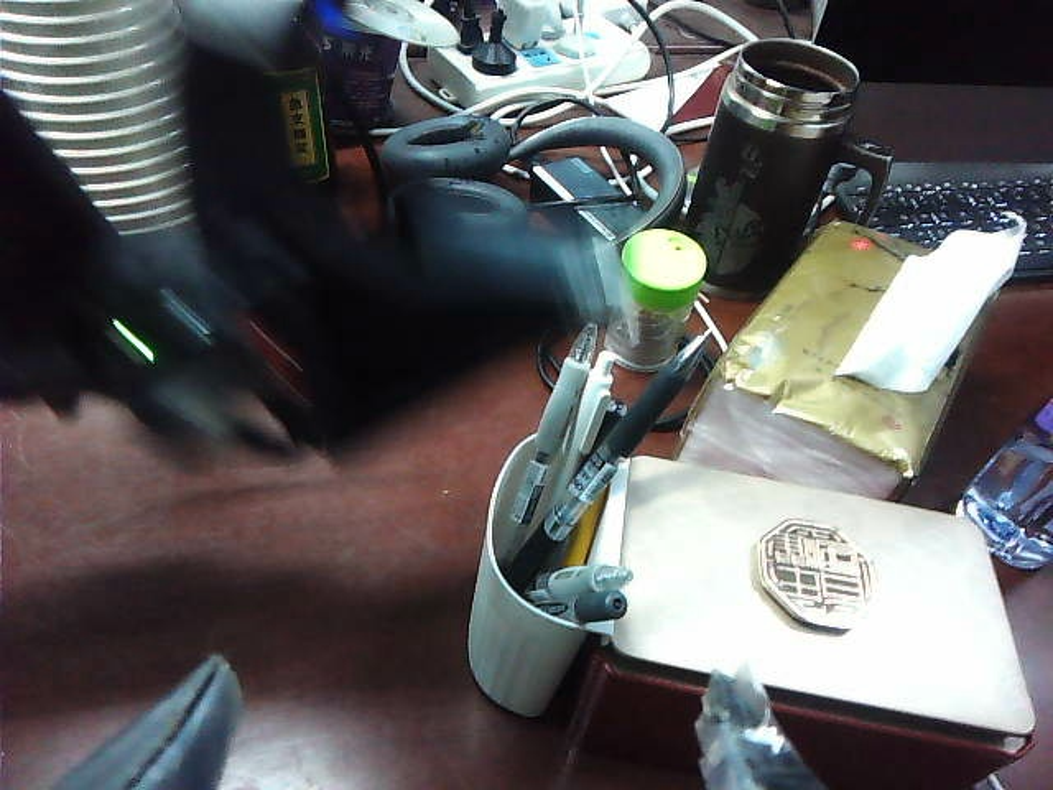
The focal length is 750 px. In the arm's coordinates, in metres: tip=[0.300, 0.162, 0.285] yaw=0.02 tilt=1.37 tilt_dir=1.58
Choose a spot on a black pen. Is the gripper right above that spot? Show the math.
Black pen: at (639, 423)
Spot straight below the gripper: below the picture
Gap right in the picture: about 0.052 m
Gap up in the picture: about 0.156 m
Picture right, in the arm's axes = (cos(yaw), sin(yaw)) = (cos(0.02), sin(0.02)) = (1.000, 0.020)
Picture up, in the arm's axes = (-sin(yaw), cos(yaw)) = (-0.020, 1.000)
Move = gap right * picture right + gap up * picture up = 0.052 * (1.000, 0.020) + 0.156 * (-0.020, 1.000) = (0.049, 0.157) m
New position = tip + move = (0.300, 0.162) + (0.049, 0.157) = (0.349, 0.319) m
Distance to move = sqrt(0.049^2 + 0.157^2) = 0.164 m
Lined up (within 0.02 m)? 0.164 >= 0.02, so no
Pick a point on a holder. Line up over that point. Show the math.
Holder: at (512, 624)
Spot straight below the gripper: below the picture
Gap right in the picture: about 0.010 m
Gap up in the picture: about 0.101 m
Picture right, in the arm's axes = (cos(yaw), sin(yaw)) = (cos(0.02), sin(0.02)) = (1.000, 0.020)
Picture up, in the arm's axes = (-sin(yaw), cos(yaw)) = (-0.020, 1.000)
Move = gap right * picture right + gap up * picture up = 0.010 * (1.000, 0.020) + 0.101 * (-0.020, 1.000) = (0.008, 0.101) m
New position = tip + move = (0.300, 0.162) + (0.008, 0.101) = (0.308, 0.263) m
Distance to move = sqrt(0.008^2 + 0.101^2) = 0.101 m
Already lined up (within 0.02 m)? 0.101 >= 0.02, so no
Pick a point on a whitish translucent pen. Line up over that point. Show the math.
Whitish translucent pen: at (553, 430)
Spot straight below the gripper: below the picture
Gap right in the picture: about 0.021 m
Gap up in the picture: about 0.164 m
Picture right, in the arm's axes = (cos(yaw), sin(yaw)) = (cos(0.02), sin(0.02)) = (1.000, 0.020)
Picture up, in the arm's axes = (-sin(yaw), cos(yaw)) = (-0.020, 1.000)
Move = gap right * picture right + gap up * picture up = 0.021 * (1.000, 0.020) + 0.164 * (-0.020, 1.000) = (0.018, 0.164) m
New position = tip + move = (0.300, 0.162) + (0.018, 0.164) = (0.318, 0.326) m
Distance to move = sqrt(0.018^2 + 0.164^2) = 0.165 m
Already lined up (within 0.02 m)? 0.165 >= 0.02, so no
